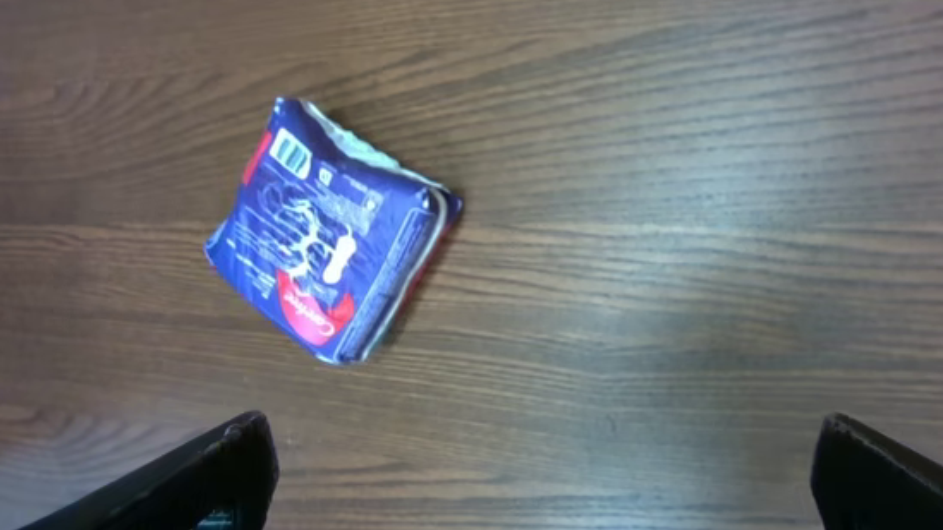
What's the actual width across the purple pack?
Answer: approx. 12.9 cm
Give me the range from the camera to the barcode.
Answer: approx. 34.1 cm
